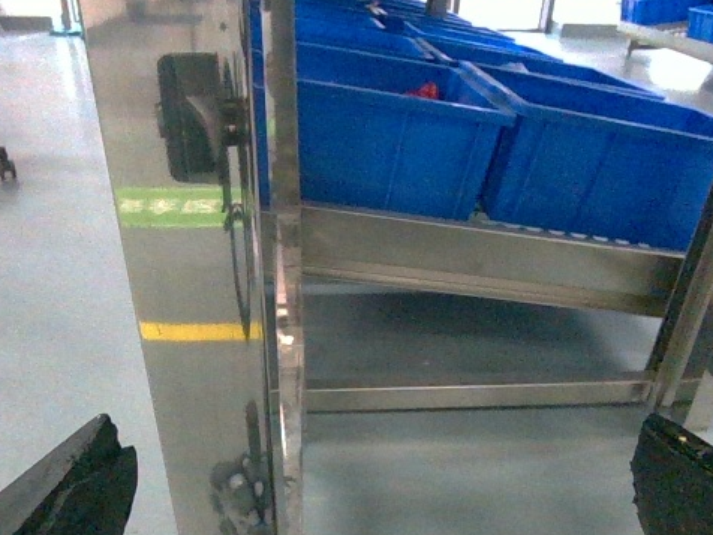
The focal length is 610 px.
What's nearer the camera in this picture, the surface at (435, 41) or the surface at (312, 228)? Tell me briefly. It looks like the surface at (312, 228) is nearer.
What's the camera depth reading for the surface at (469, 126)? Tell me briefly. About 82 centimeters.
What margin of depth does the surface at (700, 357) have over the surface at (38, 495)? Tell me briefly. The surface at (700, 357) is 76 centimeters farther back.
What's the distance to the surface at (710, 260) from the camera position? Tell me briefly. 82 centimeters, roughly.
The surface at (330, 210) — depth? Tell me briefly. It's 82 centimeters away.
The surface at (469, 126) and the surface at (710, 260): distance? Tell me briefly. That's roughly 37 centimeters.
